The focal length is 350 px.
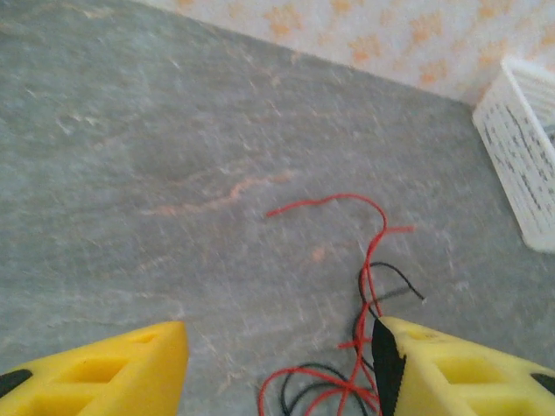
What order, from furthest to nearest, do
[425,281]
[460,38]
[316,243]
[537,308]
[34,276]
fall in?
[460,38] → [537,308] → [425,281] → [316,243] → [34,276]

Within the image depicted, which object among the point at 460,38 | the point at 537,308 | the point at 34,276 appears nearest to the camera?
the point at 34,276

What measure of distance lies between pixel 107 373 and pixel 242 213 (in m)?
0.294

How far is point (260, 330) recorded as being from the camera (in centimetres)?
31.5

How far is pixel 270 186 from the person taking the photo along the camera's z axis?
0.396 m

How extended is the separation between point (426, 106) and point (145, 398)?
649 millimetres

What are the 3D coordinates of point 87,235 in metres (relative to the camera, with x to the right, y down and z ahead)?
(-0.165, 0.024, 0.297)

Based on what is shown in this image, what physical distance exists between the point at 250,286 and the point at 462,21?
0.511 m

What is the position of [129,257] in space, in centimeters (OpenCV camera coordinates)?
(-13.0, 4.4, 30.1)

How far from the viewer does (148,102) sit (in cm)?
38.7

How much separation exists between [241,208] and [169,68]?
0.205 m

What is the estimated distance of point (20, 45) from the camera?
35.9cm

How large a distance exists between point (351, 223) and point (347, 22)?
1.019ft

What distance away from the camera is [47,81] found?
0.351 meters

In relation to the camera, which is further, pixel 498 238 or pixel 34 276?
pixel 498 238

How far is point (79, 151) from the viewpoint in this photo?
32.9 cm

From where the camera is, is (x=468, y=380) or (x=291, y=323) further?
(x=291, y=323)

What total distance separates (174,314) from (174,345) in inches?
8.84

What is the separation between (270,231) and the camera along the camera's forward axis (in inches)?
14.50

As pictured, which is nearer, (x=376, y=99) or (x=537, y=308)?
(x=537, y=308)

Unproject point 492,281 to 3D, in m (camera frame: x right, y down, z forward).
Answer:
(0.288, 0.099, 0.461)

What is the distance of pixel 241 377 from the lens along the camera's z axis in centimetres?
29.0

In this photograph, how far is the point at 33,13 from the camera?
0.385m
